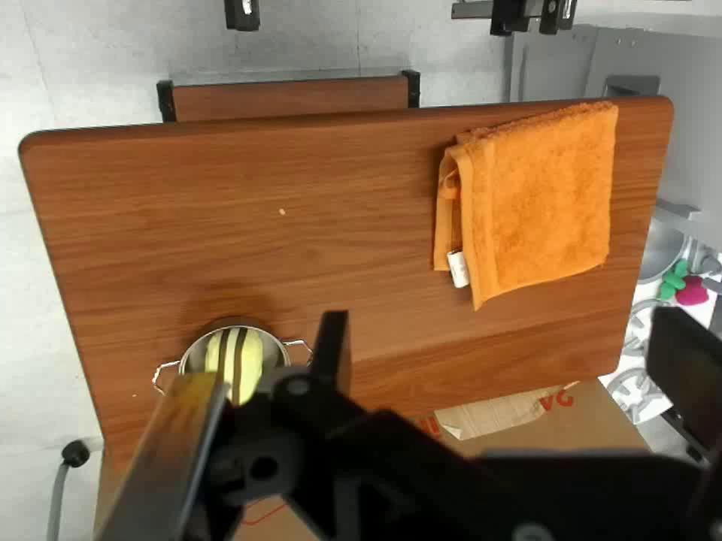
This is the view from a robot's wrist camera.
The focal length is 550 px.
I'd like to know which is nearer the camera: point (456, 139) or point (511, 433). point (456, 139)
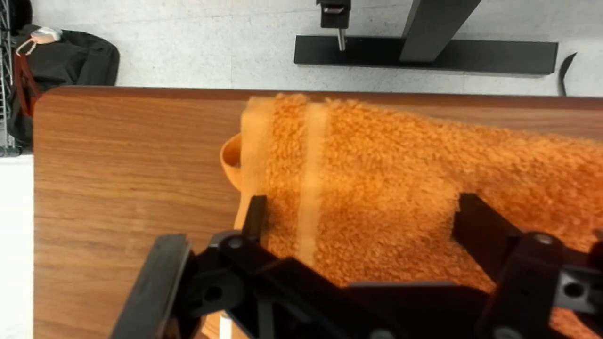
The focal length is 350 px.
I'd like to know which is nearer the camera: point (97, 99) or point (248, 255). point (248, 255)
